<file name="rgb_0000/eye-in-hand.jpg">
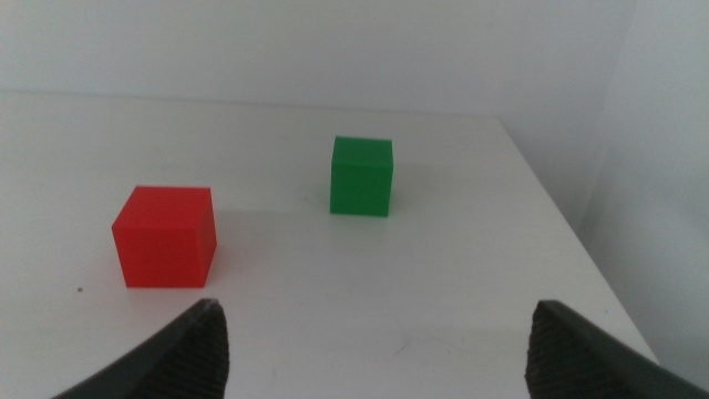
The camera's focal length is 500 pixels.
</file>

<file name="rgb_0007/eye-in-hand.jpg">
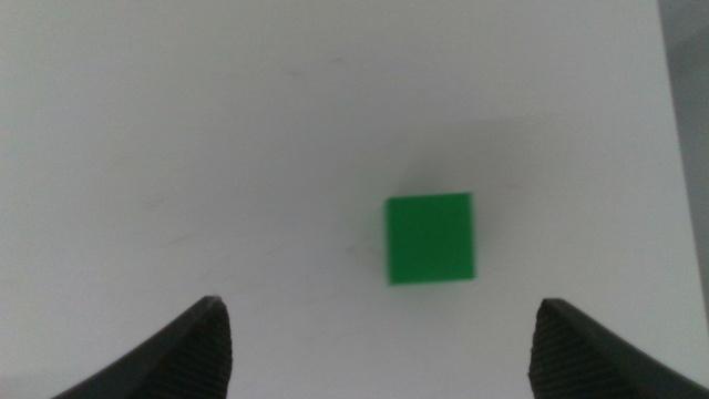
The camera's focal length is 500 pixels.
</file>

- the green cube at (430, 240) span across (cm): 5.6
